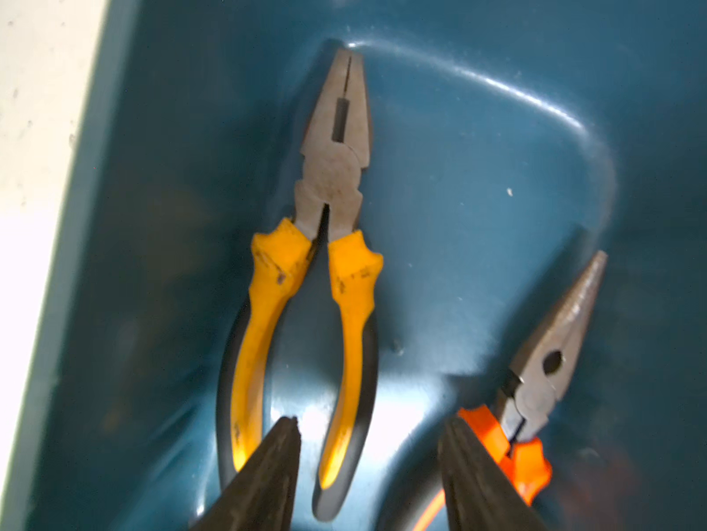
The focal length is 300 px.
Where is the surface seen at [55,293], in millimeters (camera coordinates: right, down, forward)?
(-55, 5, 58)

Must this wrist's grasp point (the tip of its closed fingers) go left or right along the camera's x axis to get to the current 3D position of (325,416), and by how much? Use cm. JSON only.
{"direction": "left", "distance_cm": 1.8}

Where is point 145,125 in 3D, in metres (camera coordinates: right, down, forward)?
(-0.042, -0.027, 0.063)

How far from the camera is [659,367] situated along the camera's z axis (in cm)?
8.8

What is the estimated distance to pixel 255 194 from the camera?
11.6 centimetres

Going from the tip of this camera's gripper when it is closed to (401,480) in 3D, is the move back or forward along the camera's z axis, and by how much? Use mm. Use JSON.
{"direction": "forward", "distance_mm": 33}

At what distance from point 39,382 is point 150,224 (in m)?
0.034

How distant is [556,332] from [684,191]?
2.35 inches

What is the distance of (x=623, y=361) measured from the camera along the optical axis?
0.099m

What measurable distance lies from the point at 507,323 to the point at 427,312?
35 millimetres

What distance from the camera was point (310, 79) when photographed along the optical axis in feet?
0.378

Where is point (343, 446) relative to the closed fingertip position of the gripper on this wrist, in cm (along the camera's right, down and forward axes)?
(-1.0, 1.3, 1.6)

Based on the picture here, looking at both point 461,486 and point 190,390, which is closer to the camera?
point 461,486

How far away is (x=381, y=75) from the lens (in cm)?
11.6

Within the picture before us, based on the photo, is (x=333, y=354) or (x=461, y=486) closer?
(x=461, y=486)

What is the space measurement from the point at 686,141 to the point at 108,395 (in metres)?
0.180

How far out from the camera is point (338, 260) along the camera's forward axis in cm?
10.4

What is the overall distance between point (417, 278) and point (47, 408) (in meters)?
0.107

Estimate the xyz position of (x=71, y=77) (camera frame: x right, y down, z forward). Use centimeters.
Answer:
(-10.6, -6.7, 11.8)

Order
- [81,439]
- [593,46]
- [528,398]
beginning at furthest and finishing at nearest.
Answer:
[528,398] → [593,46] → [81,439]

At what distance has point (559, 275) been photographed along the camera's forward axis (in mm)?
122

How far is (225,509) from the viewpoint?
0.062 metres

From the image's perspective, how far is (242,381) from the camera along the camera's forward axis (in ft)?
0.357

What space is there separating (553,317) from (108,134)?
0.140 metres

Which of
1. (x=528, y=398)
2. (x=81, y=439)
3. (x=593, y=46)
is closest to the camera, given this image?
(x=81, y=439)

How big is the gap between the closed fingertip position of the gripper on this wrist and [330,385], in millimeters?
35

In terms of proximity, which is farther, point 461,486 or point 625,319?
point 625,319
